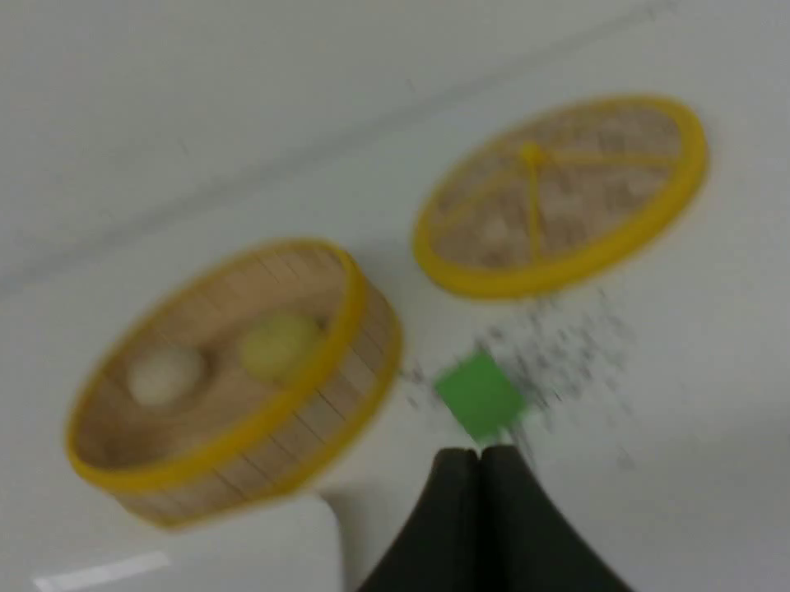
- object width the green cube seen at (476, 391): 3 centimeters.
